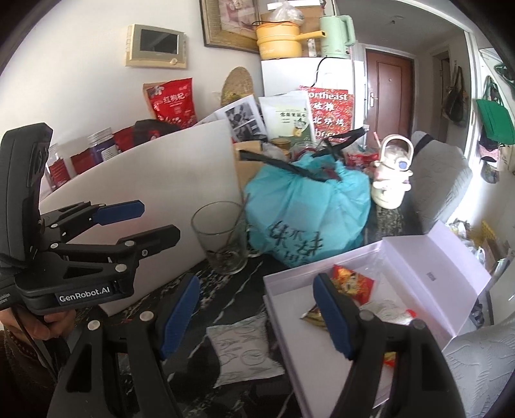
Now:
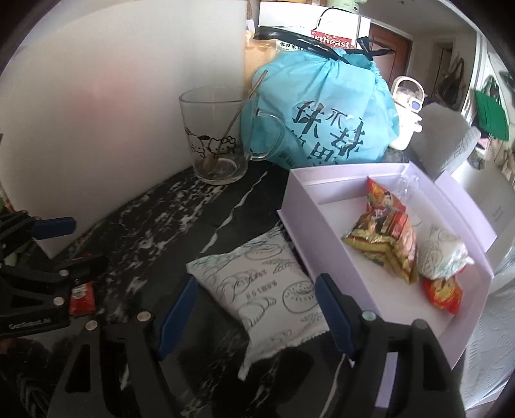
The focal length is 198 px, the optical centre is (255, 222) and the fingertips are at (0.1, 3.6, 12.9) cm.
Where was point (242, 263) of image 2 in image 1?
[231, 333]
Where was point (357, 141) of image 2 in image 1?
[317, 246]
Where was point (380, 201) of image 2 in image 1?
[345, 282]
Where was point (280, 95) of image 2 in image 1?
[259, 217]
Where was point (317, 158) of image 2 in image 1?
[289, 260]
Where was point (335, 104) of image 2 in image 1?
[297, 221]
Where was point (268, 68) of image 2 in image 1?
[251, 188]
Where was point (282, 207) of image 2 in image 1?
[265, 294]
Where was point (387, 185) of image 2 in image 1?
[356, 265]
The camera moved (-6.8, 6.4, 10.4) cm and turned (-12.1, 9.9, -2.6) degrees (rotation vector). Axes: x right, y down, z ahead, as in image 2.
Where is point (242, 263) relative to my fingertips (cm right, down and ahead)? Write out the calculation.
Match in image 1: (231, 333)
Lens distortion: too large to triangulate
Depth ≈ 13.8 cm
Right of the camera = (x - centre x) · depth / focal length = (242 - 255) · 13.8 / 198 = -0.9 cm
Down from the camera = (y - centre y) · depth / focal length = (263 - 222) · 13.8 / 198 = 2.9 cm
From the fingertips = (right, down, depth) - fingertips = (-0.9, 2.9, 13.8) - (0.1, 3.6, 12.9) = (-1.0, -0.7, 0.9) cm
Between the fingers? maybe
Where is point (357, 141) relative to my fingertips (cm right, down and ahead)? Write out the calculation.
Match in image 1: (317, 246)
Lens distortion: too large to triangulate
Depth ≈ 17.8 cm
Right of the camera ≈ 10.8 cm
Down from the camera ≈ -8.6 cm
From the fingertips = (right, down, depth) - fingertips = (10.8, -8.6, 17.8) - (0.1, 3.6, 12.9) = (10.7, -12.2, 4.9) cm
Between the fingers? no
